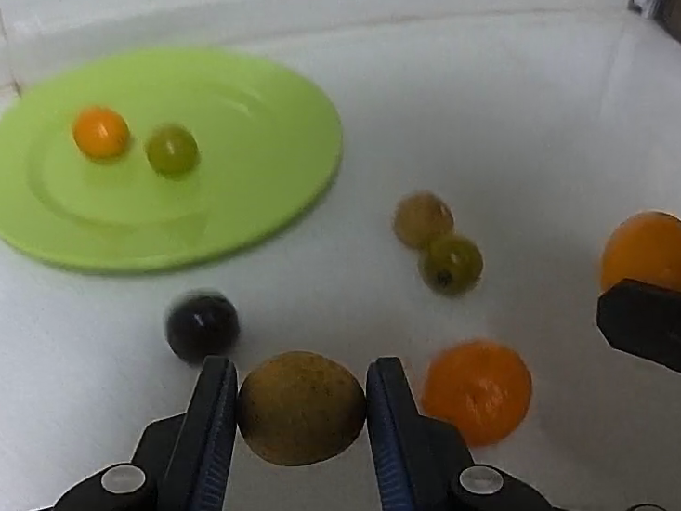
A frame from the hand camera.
Does the small brown speckled fruit at pixel (299, 412) measure less than 5 centimetres from side to side? Write 1 for yes and 0 for no. 1
closer to camera: the small brown speckled fruit at pixel (299, 412) or the lime-green plate at pixel (268, 132)? The small brown speckled fruit
